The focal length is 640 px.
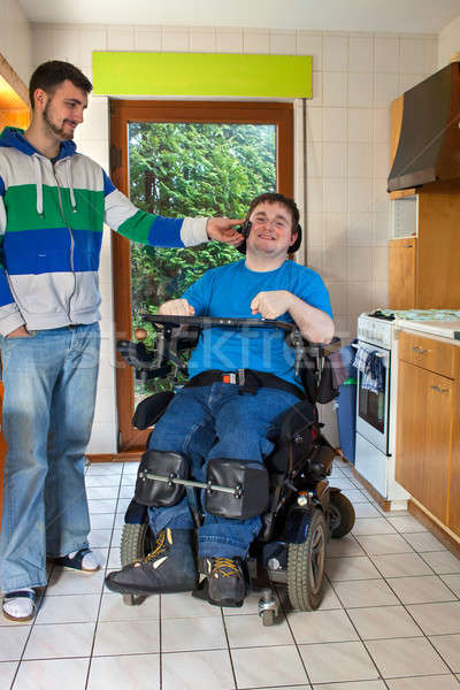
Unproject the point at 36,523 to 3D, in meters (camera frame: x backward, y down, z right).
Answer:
(-2.01, 0.56, -0.61)

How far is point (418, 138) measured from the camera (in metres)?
3.22

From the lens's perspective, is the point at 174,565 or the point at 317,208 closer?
the point at 174,565

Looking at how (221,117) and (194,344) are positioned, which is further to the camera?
(221,117)

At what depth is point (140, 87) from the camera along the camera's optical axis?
3436mm

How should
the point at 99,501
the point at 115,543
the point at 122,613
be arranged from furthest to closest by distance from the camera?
the point at 99,501 > the point at 115,543 > the point at 122,613

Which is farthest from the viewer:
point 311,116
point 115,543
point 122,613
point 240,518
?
point 311,116

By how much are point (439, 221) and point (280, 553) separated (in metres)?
2.09

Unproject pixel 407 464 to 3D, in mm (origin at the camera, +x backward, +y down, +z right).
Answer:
(-2701, 504, 753)

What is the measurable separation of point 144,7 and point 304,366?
2234mm

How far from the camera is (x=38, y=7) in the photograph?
318 centimetres

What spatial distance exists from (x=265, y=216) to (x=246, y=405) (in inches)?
26.2

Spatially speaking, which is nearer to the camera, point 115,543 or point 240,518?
point 240,518

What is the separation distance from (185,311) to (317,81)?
6.93 feet

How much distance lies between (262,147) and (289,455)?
2.35 metres

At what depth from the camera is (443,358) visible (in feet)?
7.84

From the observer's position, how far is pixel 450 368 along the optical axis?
233cm

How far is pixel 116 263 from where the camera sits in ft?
11.9

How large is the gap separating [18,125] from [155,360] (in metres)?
1.78

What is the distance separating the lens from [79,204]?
2090mm

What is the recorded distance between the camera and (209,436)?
1.95 meters

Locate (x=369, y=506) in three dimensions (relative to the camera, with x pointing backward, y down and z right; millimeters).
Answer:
(-2920, 740, 640)

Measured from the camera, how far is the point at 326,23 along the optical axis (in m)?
3.42
